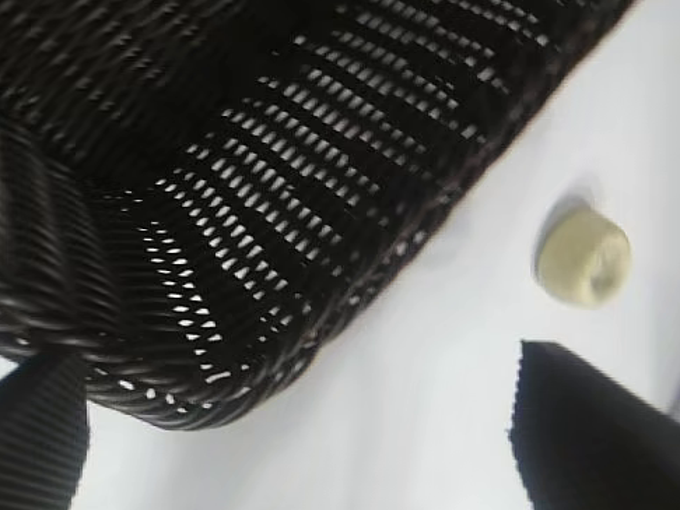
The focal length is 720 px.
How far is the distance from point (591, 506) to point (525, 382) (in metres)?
0.025

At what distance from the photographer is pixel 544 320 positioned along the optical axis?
69.4 cm

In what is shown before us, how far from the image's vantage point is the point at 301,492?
1.748 feet

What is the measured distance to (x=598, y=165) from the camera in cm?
64.7

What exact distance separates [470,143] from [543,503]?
0.183 metres

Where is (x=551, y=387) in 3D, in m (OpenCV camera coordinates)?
(0.032, 0.020, 0.113)

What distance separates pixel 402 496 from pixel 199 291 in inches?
16.59

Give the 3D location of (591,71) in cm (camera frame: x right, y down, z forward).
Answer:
(20.1, -14.7, 58.7)

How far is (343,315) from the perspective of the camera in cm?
26.8

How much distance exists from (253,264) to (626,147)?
49.3 cm

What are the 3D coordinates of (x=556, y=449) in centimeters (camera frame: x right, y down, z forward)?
(3.3, 2.9, 11.3)

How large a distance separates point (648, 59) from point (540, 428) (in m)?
0.603

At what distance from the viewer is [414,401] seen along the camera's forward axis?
1.932 ft

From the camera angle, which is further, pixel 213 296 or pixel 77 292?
pixel 213 296

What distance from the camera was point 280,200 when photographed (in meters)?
0.299

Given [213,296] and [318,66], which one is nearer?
[213,296]

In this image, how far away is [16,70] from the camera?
26.3cm

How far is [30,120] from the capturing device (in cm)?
27.5

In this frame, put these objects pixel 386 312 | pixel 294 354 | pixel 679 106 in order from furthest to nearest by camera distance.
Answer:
pixel 679 106
pixel 386 312
pixel 294 354

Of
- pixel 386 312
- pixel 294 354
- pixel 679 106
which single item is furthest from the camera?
pixel 679 106

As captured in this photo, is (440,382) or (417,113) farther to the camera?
(440,382)

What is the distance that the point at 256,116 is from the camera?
0.327 m
